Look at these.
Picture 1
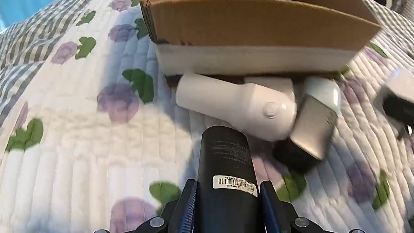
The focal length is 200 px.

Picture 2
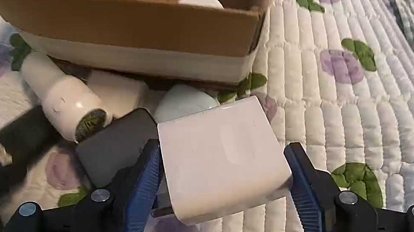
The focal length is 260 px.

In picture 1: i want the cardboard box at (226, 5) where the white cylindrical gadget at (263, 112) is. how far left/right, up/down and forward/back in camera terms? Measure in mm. 28 millimeters to the right / 67 millimeters down / 38 millimeters forward
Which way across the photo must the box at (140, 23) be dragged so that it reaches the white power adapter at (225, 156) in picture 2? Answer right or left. right
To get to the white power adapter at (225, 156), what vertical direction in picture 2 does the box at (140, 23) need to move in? down
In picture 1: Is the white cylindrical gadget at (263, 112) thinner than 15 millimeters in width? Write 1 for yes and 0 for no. 0
